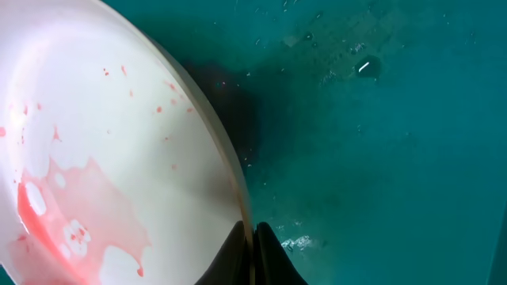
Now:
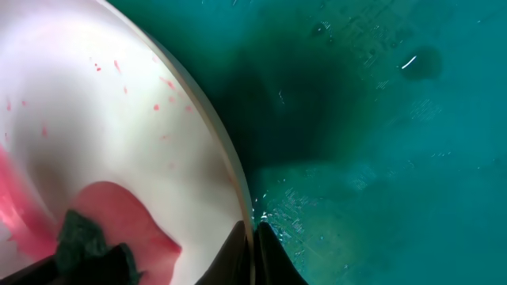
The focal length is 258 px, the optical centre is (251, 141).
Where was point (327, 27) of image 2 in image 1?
[313, 36]
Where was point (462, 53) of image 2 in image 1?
[393, 63]
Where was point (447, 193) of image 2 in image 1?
[379, 155]
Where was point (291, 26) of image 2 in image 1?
[291, 31]
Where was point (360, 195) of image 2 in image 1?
[323, 151]
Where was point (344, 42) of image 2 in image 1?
[323, 46]
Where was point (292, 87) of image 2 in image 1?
[287, 72]
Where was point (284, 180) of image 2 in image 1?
[273, 136]
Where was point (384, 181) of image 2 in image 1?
[340, 143]
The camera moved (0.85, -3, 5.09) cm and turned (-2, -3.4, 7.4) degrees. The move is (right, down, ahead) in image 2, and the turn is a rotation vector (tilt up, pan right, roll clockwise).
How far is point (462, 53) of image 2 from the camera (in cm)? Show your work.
Match in image 1: (393, 63)
Lens distortion: small
With the camera's turn undone = (393, 63) rotated by (2, 3.4, -7.4) degrees = (403, 31)
Shift in x = 403 - 462 = -59 px
Pixels from centre = 403 - 251 = 152 px
Depth = (focal length * move right - pixels from centre * move ahead) / shift = (258 * 0.85 - 152 * 5.09) / (-59) = (219.3 - 773.68) / (-59) = -554.38 / (-59) = 9.4 cm
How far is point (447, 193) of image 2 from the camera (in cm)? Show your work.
Match in image 1: (379, 155)
Lens distortion: small
With the camera's turn undone = (379, 155) rotated by (2, 3.4, -7.4) degrees = (399, 128)
Shift in y = 128 - 193 = -65 px
Pixels from centre = 128 - 141 = -13 px
Depth = (focal length * move down - pixels from centre * move ahead) / shift = (258 * (-3) - (-13) * 5.09) / (-65) = (-774 - (-66.17)) / (-65) = -707.83 / (-65) = 10.9 cm
